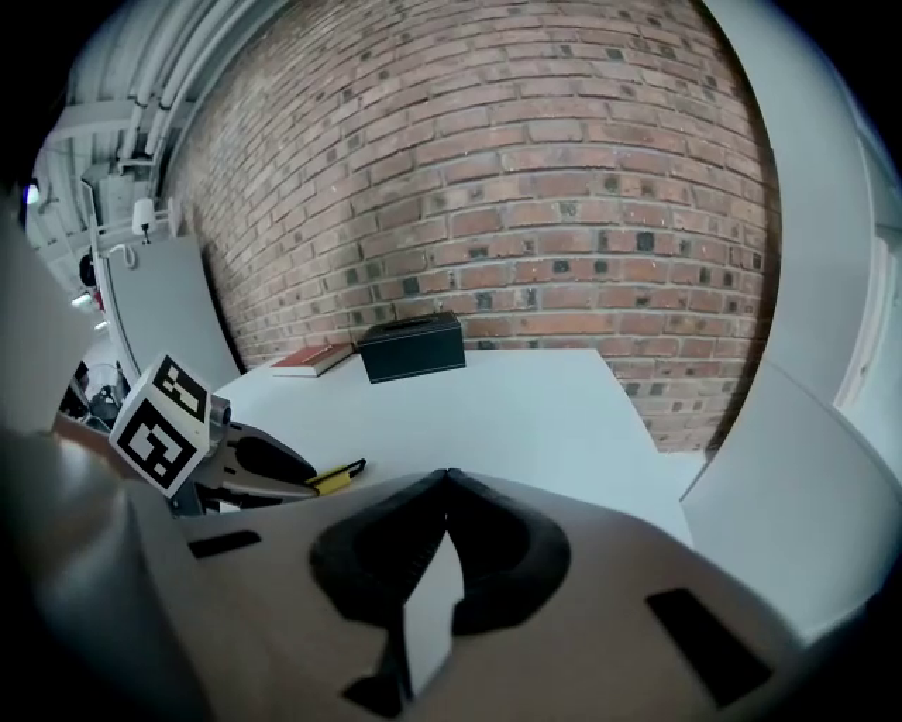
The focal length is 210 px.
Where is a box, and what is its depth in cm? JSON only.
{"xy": [424, 344], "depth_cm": 39.3}
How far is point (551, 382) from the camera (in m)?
0.33
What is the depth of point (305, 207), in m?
0.46
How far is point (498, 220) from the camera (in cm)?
38.1
